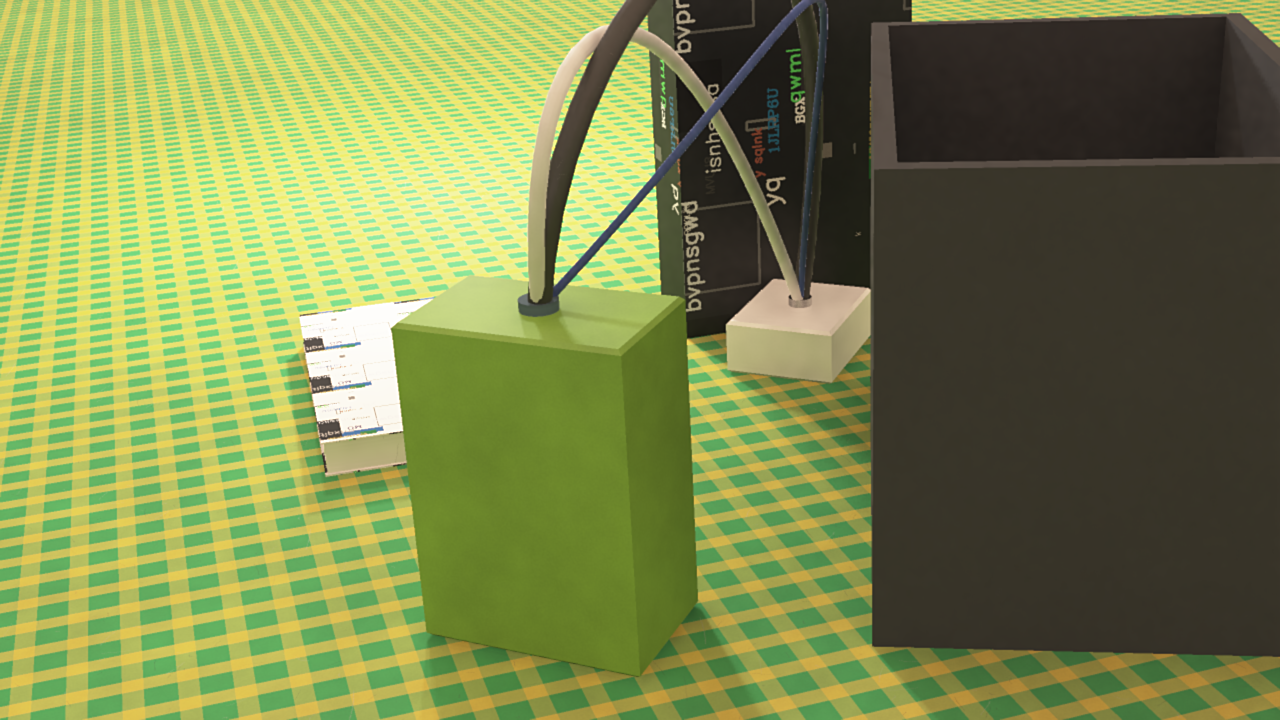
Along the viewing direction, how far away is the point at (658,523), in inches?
~28 inches
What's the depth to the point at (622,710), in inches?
~27 inches
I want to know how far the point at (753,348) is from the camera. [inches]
~40 inches
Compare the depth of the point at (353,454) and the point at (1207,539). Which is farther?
The point at (353,454)
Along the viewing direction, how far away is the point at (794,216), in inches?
~42 inches
